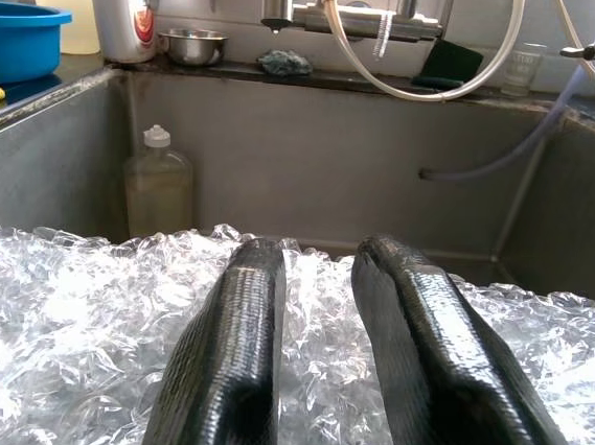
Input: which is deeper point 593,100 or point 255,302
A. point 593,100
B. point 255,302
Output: A.
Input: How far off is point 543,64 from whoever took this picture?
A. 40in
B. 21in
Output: B.
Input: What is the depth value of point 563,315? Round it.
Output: 5in
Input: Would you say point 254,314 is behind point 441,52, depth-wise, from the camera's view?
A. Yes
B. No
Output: B.
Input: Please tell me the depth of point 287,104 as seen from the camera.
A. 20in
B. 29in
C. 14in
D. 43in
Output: A.
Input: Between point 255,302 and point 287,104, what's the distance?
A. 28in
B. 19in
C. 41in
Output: B.
